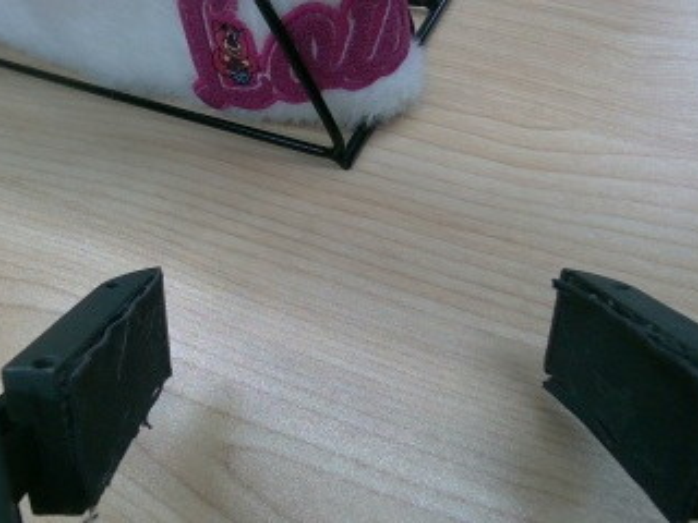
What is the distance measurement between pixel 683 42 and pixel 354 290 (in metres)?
0.16

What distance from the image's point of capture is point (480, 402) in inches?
4.27

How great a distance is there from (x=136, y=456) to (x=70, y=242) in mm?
69

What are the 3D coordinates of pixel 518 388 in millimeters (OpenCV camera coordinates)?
(38, 29, 110)

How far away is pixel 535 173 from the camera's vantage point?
5.74 inches

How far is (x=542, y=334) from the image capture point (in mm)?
117

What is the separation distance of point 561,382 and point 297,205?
0.08 metres

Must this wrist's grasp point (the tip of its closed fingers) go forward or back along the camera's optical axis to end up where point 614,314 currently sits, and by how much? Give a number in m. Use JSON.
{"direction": "back", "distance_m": 0.038}

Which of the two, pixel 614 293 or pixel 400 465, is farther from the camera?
pixel 400 465

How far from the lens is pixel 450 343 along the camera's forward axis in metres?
0.12

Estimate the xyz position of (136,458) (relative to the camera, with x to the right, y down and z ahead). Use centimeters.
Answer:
(-4.7, 4.4, 10.2)

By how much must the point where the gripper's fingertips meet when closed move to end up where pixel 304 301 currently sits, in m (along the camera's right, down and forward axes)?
(-0.012, 0.004, 0.010)

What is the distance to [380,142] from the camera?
0.508 feet

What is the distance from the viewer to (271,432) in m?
0.10

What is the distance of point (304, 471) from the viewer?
101 mm

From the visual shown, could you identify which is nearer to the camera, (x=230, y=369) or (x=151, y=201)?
(x=230, y=369)

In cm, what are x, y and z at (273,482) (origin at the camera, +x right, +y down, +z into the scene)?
(-1.6, 4.7, 9.9)

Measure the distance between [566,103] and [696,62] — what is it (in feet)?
0.17

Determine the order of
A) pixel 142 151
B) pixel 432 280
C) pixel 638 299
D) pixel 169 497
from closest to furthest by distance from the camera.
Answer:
pixel 638 299 → pixel 169 497 → pixel 432 280 → pixel 142 151

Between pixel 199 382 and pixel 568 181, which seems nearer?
pixel 199 382

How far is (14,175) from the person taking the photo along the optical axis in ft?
0.50

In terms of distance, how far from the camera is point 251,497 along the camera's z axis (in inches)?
3.85

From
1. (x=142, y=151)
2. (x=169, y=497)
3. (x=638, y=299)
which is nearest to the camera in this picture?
(x=638, y=299)

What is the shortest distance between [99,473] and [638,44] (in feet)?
0.69

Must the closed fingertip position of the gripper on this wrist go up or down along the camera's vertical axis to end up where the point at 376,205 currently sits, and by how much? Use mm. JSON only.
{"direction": "up", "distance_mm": 23}

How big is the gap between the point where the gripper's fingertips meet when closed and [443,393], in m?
0.03

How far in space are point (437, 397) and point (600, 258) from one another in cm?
5.9
